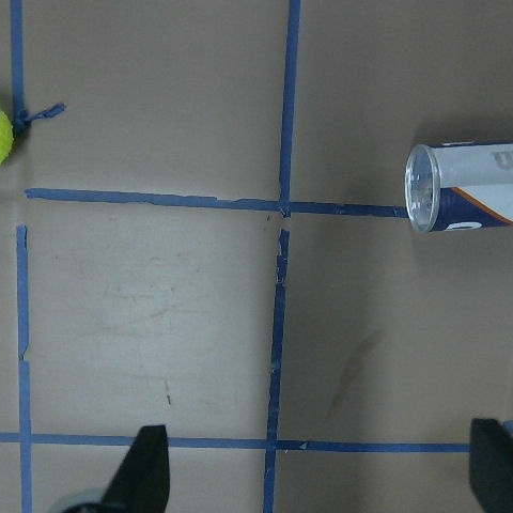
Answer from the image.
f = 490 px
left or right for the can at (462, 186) right
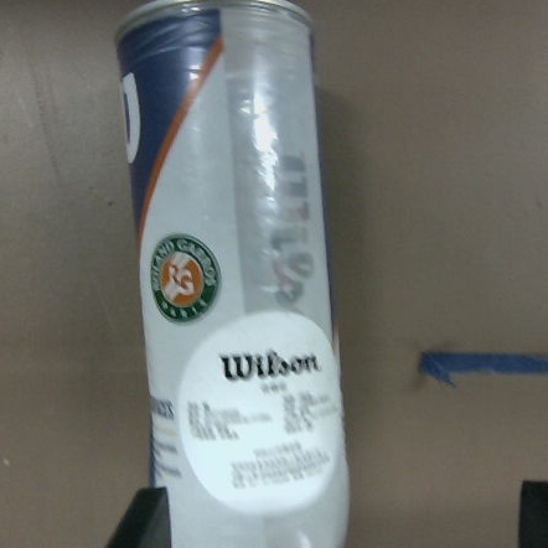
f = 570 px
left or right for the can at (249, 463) left
